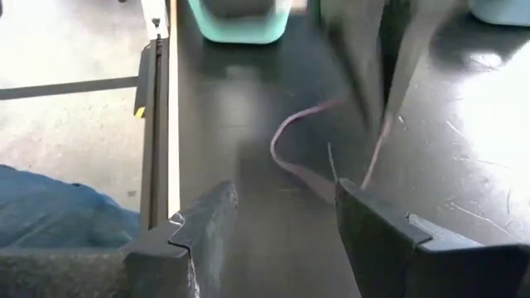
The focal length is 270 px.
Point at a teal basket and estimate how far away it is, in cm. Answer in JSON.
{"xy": [258, 30], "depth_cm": 25.8}
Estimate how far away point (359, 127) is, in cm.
22.8
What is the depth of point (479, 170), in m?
0.209
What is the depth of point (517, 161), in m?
0.213
